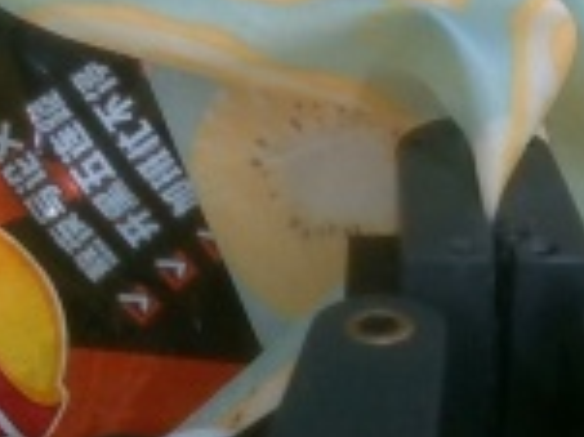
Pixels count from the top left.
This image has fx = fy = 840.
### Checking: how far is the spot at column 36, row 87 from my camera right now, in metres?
0.13 m

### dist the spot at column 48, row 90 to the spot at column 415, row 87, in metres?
0.06 m

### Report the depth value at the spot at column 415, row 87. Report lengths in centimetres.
11 cm

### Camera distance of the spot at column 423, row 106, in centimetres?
12 cm

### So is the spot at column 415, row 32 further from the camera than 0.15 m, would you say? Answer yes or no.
No

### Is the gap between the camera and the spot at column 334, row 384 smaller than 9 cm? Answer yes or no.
Yes

